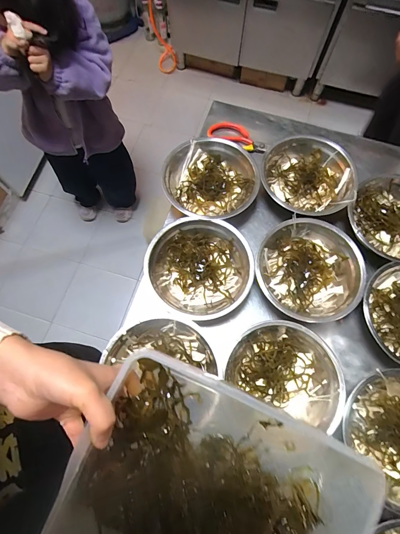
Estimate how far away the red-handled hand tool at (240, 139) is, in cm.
68.2
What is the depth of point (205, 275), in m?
0.525
